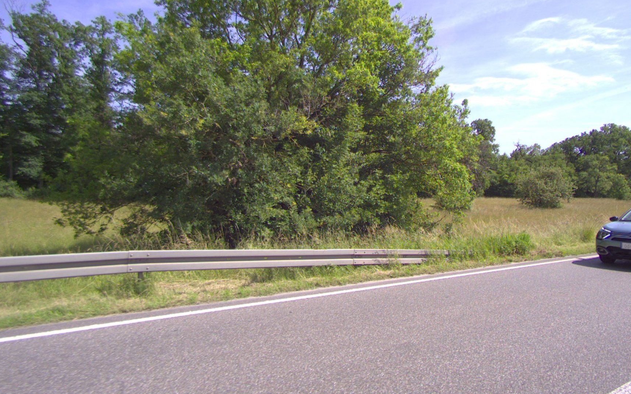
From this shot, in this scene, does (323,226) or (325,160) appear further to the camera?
(325,160)

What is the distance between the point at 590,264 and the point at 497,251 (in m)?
2.00

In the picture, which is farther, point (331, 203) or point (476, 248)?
point (331, 203)

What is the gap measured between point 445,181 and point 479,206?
92.0 feet

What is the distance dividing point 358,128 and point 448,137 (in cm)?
414

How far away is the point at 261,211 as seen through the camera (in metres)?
8.60

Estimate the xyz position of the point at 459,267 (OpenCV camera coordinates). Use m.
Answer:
(3.21, 1.51, 7.97)

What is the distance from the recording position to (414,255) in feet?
26.5

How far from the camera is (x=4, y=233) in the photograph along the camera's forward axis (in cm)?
2003

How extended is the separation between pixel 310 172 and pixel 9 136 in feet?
159

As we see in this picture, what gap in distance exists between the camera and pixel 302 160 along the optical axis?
11490mm

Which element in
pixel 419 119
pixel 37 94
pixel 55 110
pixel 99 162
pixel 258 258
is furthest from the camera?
pixel 55 110

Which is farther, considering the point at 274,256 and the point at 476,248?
the point at 476,248

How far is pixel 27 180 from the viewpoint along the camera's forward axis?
43478mm

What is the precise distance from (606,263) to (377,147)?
9.64m

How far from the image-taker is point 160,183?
35.7ft

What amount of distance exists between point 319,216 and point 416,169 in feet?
21.5

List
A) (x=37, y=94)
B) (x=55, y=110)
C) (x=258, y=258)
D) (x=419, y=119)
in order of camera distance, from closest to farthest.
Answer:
(x=258, y=258) → (x=419, y=119) → (x=37, y=94) → (x=55, y=110)

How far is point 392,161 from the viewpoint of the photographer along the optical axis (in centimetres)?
1478

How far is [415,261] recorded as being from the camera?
807cm

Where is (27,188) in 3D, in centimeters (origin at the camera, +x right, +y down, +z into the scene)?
(-3318, -98, 4205)

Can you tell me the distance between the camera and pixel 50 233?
21919 millimetres

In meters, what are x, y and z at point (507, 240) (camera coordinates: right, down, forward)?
(5.13, 1.12, 9.57)
